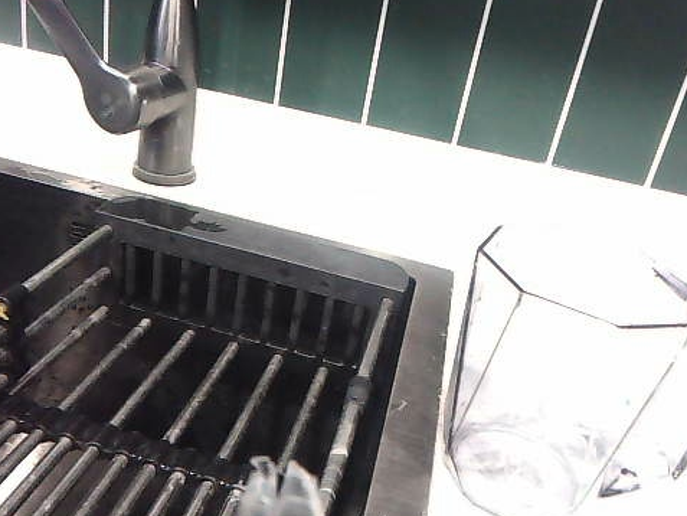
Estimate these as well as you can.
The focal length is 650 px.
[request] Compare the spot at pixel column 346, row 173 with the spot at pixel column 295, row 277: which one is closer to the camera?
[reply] The spot at pixel column 295, row 277.
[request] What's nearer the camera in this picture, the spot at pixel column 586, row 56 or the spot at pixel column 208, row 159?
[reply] The spot at pixel column 586, row 56.
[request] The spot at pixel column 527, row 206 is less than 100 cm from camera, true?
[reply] Yes.
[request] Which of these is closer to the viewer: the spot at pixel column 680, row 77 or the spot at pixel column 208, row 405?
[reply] The spot at pixel column 208, row 405.
